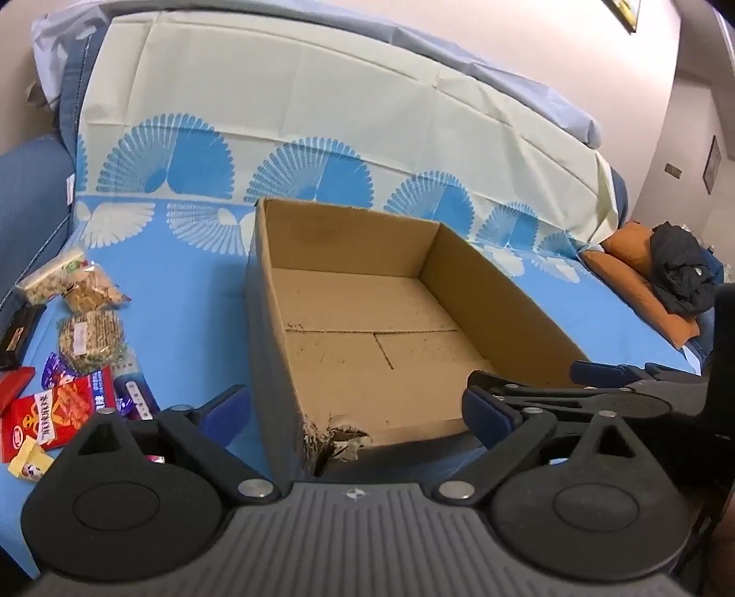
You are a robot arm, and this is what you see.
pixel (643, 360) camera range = 0.61 m
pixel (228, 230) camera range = 0.58 m
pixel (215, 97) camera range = 0.50 m
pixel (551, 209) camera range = 0.95 m
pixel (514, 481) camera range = 0.06 m
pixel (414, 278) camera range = 0.55 m
